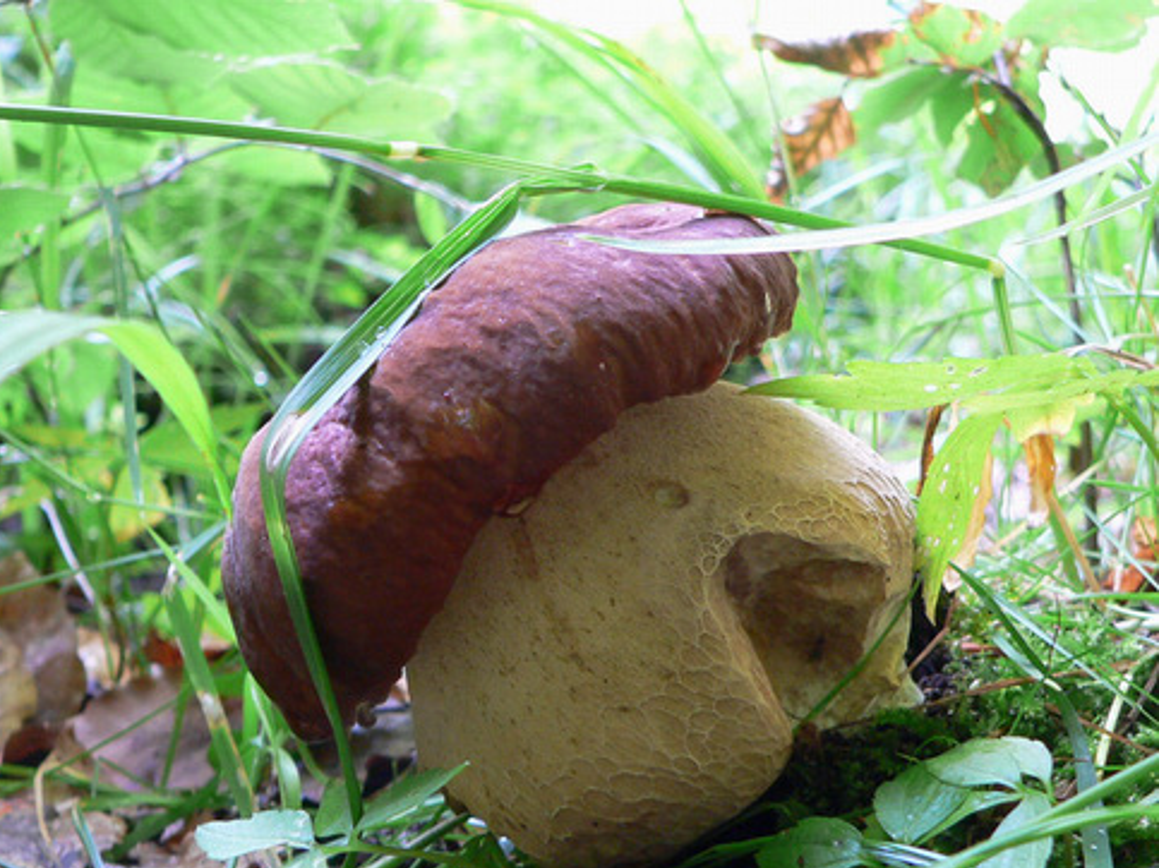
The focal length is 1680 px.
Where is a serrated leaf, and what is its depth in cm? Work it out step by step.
Position in the image: (956, 502)
Opposite edges: (927, 607), (980, 416)
Size in the image = sqrt((980 - 927)**2 + (607 - 416)**2) = 198 px
True size ~ 3.1 cm
Depth = focal length * true size / size in the image = 1680 * 3.1 / 198 = 26.3 cm
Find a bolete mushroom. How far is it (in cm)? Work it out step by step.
Position in the image: (497, 463)
Opposite edges: (325, 732), (737, 219)
Size in the image = sqrt((737 - 325)**2 + (732 - 219)**2) = 658 px
True size ~ 9.5 cm
Depth = focal length * true size / size in the image = 1680 * 9.5 / 658 = 24.3 cm
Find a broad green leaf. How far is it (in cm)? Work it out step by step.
Position in the image: (339, 99)
Opposite edges: (229, 82), (445, 116)
Size in the image = sqrt((445 - 229)**2 + (116 - 82)**2) = 219 px
True size ~ 4.9 cm
Depth = focal length * true size / size in the image = 1680 * 4.9 / 219 = 37.6 cm
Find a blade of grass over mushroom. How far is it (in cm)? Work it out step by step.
Position in the image: (325, 399)
Opposite edges: (353, 821), (502, 193)
Size in the image = sqrt((502 - 353)**2 + (821 - 193)**2) = 645 px
True size ~ 9.3 cm
Depth = focal length * true size / size in the image = 1680 * 9.3 / 645 = 24.2 cm
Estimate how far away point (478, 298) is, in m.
0.244
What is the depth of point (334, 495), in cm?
24.2
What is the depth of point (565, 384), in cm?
23.7
